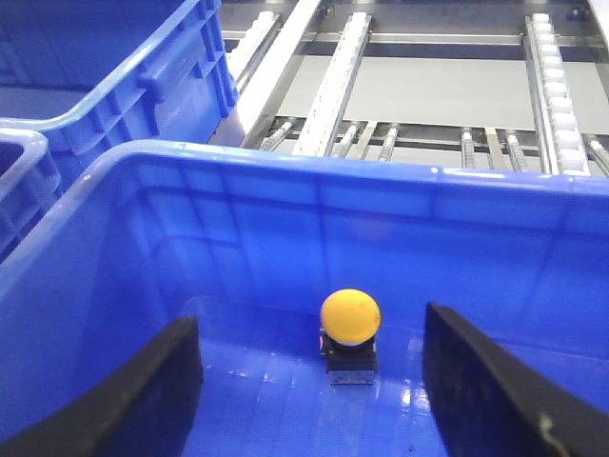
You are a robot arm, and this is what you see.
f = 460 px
> Work out how far the yellow button at (351, 328) is from the camera's viewpoint. (in millimeters)
287 millimetres
> How far into the scene is the spot at pixel (505, 201), counting from the camera, in millimeters?
251 millimetres
> depth from camera for the spot at pixel (171, 298)
(in millimeters)
375 millimetres
